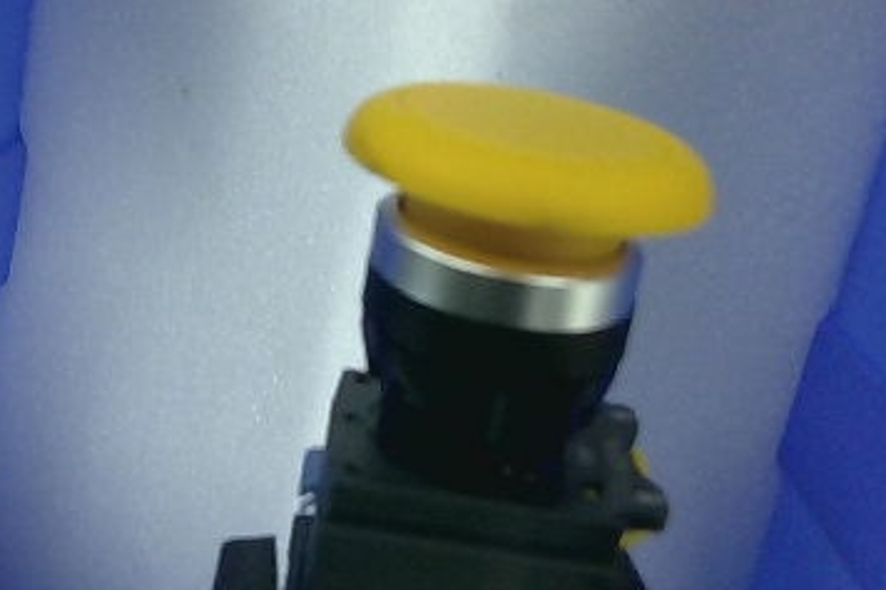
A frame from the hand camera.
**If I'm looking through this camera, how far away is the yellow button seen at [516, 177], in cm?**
Estimated at 12.9cm.

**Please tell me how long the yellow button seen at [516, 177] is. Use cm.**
It comes to about 4.2cm.

